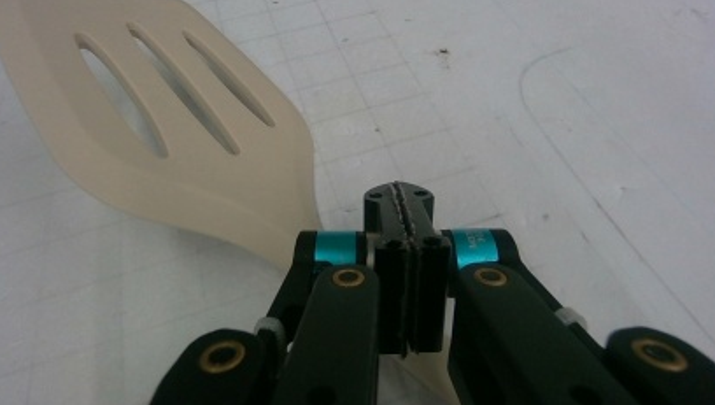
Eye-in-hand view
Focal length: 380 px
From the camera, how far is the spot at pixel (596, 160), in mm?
Depth: 131 millimetres.
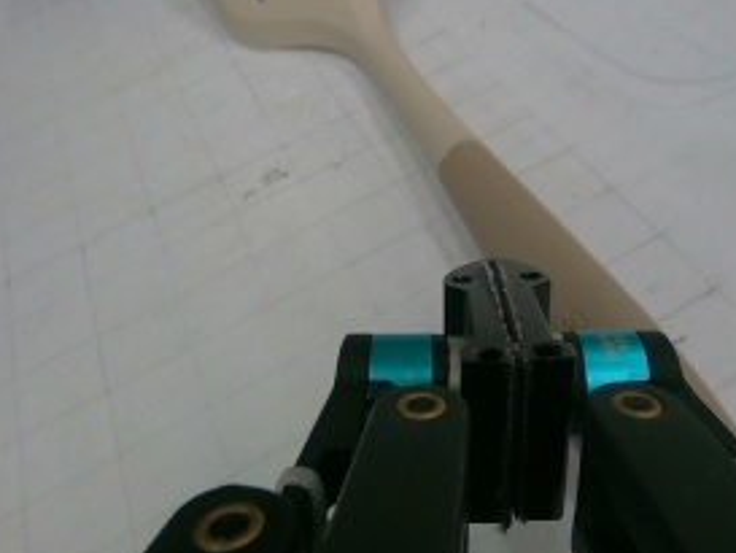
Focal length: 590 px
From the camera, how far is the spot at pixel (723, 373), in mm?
Depth: 116 millimetres.
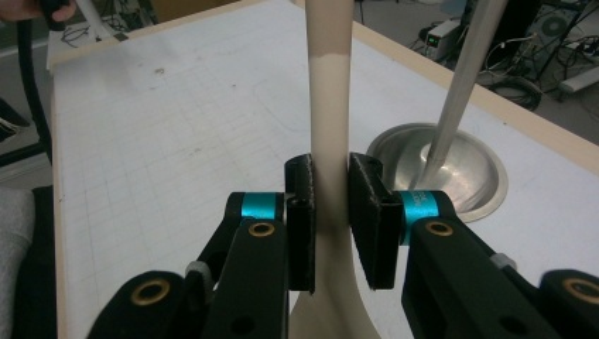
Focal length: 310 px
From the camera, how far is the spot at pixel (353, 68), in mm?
Depth: 493 millimetres.
